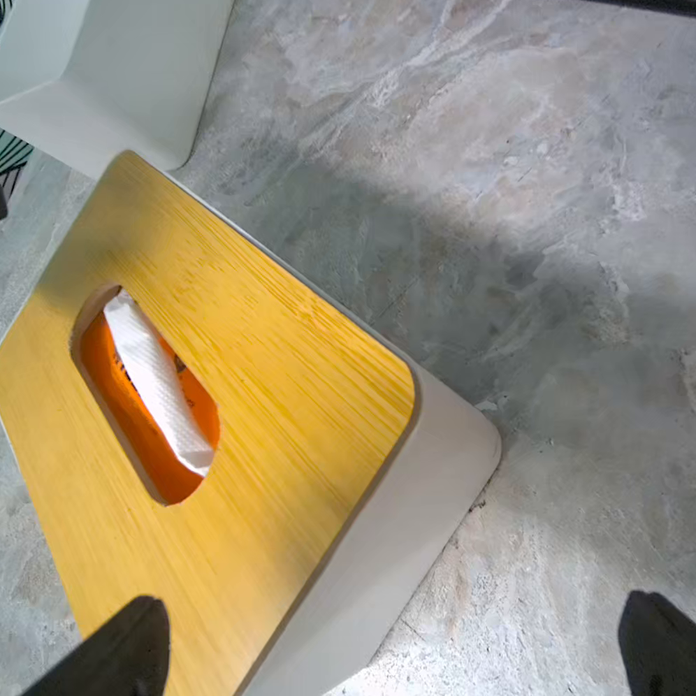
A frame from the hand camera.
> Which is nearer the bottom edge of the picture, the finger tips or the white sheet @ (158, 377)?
The finger tips are closer to the bottom edge than the white sheet @ (158, 377).
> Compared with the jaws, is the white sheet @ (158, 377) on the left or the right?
That's left.
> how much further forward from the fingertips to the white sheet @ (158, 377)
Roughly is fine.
About 3 in along the axis.
